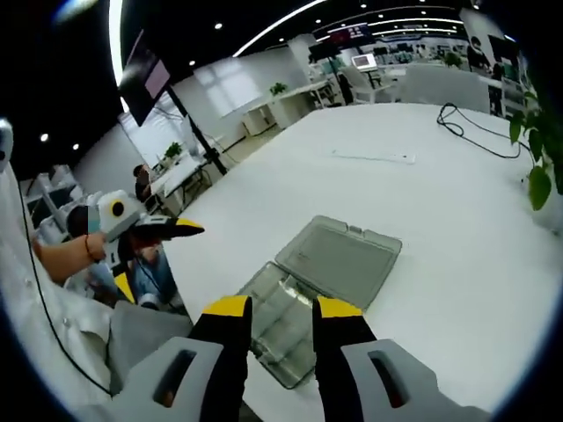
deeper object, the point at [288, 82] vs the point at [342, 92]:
The point at [288, 82].
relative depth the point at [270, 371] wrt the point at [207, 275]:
-23 cm.
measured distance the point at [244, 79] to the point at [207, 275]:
587 cm.
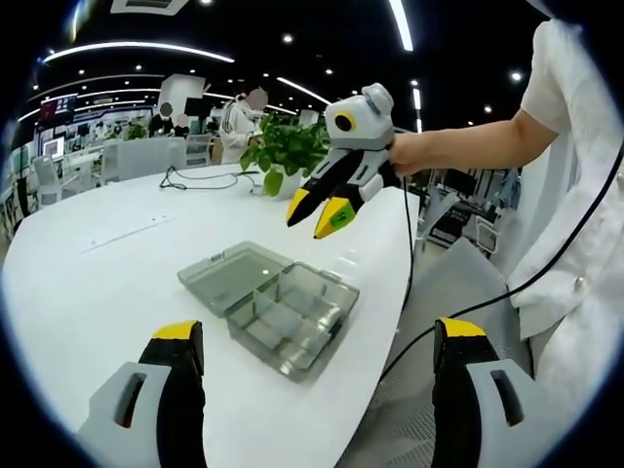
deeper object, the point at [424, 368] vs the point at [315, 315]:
The point at [315, 315].
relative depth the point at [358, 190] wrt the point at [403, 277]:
-22 cm.
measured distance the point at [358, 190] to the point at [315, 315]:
19 cm.
